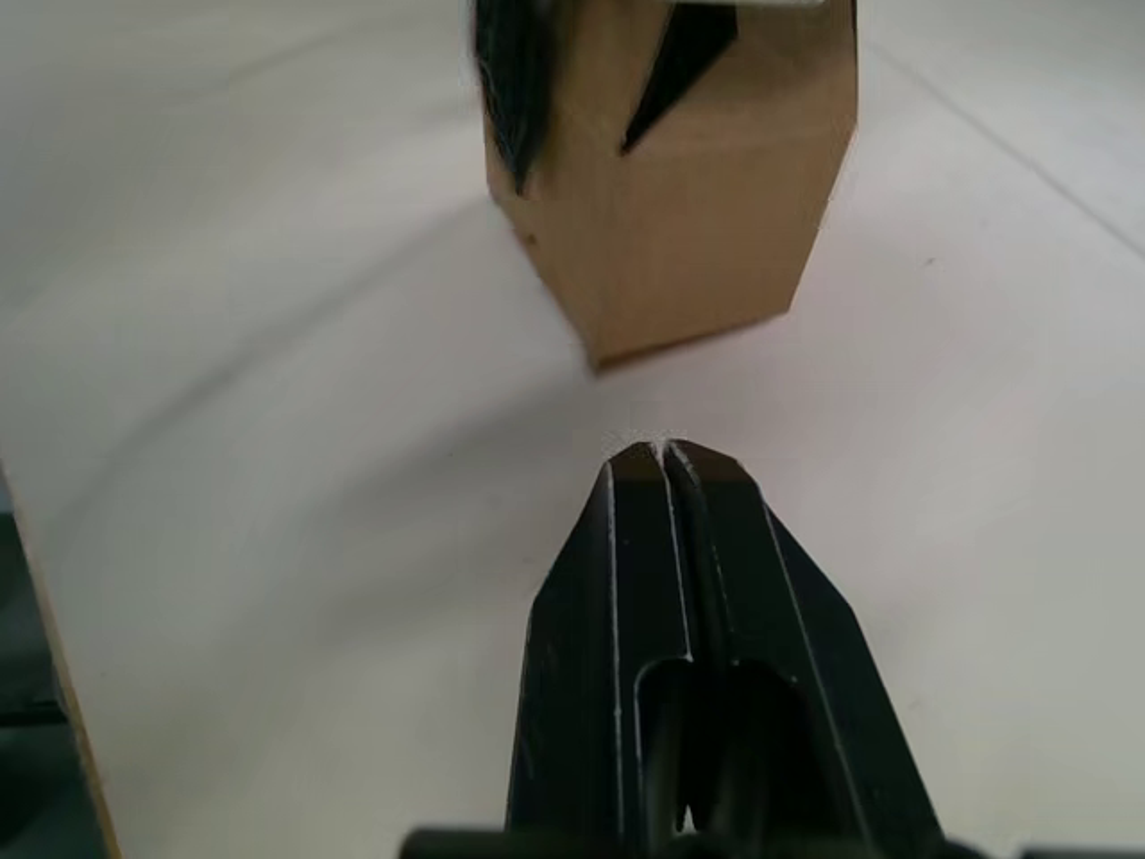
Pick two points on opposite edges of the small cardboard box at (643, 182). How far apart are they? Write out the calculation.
Physical size ≈ 10.8 cm
Edges: (489, 182), (832, 182)
Apparent size = 832 - 489 = 343 px
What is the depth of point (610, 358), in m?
0.207
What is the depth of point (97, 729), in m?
0.143
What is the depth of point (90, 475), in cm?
17.7
